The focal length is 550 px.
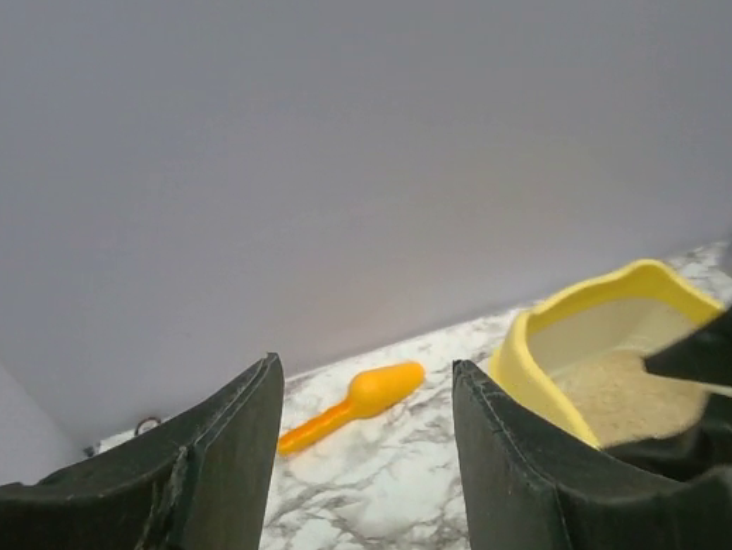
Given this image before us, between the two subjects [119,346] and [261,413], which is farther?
[119,346]

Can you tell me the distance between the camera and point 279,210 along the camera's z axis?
671 mm

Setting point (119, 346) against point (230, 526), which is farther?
point (119, 346)

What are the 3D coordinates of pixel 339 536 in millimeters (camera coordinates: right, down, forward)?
(-31, 298, 615)

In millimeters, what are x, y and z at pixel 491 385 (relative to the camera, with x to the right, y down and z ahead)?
(27, 24, 118)

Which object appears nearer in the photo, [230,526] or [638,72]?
[230,526]

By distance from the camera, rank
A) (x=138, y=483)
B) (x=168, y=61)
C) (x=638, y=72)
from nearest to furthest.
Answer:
(x=138, y=483)
(x=168, y=61)
(x=638, y=72)

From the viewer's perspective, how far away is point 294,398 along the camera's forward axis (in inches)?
31.07

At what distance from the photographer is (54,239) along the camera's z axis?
62.1cm

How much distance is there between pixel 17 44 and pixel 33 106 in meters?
0.055

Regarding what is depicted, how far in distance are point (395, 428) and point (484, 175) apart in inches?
13.76

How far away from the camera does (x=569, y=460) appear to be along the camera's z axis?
0.078 metres

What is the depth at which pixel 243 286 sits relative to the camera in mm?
720

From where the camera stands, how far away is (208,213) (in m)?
0.650

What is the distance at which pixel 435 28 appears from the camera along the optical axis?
1.943 feet

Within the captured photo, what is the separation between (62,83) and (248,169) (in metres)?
0.191

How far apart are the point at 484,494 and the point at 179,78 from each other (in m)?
0.556

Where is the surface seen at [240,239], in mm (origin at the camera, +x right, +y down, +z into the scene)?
(-151, -43, 679)

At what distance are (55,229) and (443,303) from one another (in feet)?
1.679

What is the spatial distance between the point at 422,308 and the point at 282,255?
233 mm

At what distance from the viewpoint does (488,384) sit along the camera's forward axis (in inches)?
4.66

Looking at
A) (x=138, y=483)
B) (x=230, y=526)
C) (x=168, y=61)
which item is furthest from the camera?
(x=168, y=61)

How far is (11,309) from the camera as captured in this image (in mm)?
656
